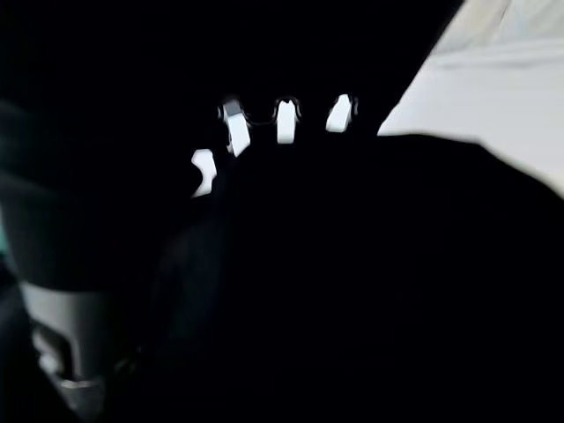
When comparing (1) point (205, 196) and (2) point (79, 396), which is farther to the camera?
(1) point (205, 196)

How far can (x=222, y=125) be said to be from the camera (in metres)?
0.104

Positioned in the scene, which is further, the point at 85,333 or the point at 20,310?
the point at 20,310

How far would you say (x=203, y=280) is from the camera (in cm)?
9.4

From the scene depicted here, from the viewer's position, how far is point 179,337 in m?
0.089

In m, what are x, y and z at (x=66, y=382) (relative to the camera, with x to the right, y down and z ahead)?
(-0.056, 0.044, 0.077)

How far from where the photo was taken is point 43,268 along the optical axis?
0.227 ft

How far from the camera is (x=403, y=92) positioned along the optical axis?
9.8 cm

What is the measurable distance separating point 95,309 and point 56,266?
15 millimetres

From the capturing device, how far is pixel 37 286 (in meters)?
0.072

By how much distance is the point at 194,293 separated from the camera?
9.2 cm

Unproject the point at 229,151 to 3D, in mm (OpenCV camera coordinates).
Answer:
(-17, -32, 122)

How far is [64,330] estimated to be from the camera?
74 mm

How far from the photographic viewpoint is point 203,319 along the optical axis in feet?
0.296

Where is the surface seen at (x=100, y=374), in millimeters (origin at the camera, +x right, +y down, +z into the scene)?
(-47, 42, 78)

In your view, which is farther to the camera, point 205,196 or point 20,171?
point 205,196

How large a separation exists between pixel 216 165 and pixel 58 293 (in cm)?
6.7

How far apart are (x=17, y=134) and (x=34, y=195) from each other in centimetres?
1.3
